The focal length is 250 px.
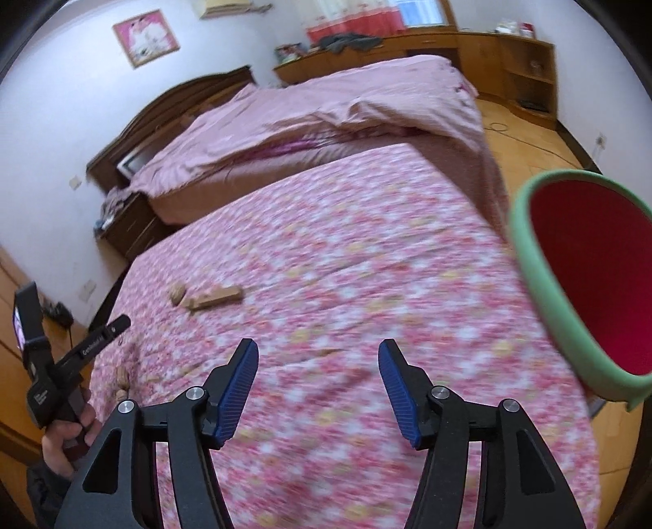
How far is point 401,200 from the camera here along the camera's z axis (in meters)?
0.24

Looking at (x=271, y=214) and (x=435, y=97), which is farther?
(x=435, y=97)

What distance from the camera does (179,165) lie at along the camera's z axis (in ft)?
3.93

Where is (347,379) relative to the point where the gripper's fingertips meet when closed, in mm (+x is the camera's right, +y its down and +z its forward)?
(17, 29, 25)

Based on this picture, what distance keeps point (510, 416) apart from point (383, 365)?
0.06 meters

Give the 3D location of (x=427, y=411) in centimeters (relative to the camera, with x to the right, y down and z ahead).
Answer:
(3.4, 4.3, 6.8)

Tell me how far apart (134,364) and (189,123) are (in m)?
2.27

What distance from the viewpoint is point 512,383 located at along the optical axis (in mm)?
109

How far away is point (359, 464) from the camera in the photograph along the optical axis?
0.382 feet

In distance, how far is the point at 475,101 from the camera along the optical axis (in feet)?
5.59

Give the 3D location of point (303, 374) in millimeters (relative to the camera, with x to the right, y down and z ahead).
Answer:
(-12, 67, 166)

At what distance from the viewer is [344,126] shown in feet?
2.01

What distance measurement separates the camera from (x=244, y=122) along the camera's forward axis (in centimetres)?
125.8

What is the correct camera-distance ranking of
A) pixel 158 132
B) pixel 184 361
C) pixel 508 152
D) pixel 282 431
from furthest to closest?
1. pixel 158 132
2. pixel 508 152
3. pixel 184 361
4. pixel 282 431

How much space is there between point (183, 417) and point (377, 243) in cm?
19.5

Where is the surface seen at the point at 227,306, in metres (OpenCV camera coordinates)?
(-0.091, 0.027, 0.236)

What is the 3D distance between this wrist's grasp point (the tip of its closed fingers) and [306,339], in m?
0.06

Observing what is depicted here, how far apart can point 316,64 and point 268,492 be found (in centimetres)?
344.4

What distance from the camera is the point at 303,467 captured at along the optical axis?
0.12 meters

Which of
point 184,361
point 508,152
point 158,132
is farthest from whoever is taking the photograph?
point 158,132

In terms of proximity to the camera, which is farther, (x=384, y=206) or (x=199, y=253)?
(x=199, y=253)

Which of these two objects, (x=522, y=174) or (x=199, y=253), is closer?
(x=199, y=253)

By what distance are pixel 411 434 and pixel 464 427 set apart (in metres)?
0.02

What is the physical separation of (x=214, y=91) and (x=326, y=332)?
2741 millimetres

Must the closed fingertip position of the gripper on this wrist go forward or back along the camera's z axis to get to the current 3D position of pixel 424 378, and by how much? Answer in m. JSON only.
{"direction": "back", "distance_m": 0.047}

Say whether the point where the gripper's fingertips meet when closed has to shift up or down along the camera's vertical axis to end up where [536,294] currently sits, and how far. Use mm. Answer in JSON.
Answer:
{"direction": "up", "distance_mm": 26}

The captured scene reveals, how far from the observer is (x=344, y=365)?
6.33 inches
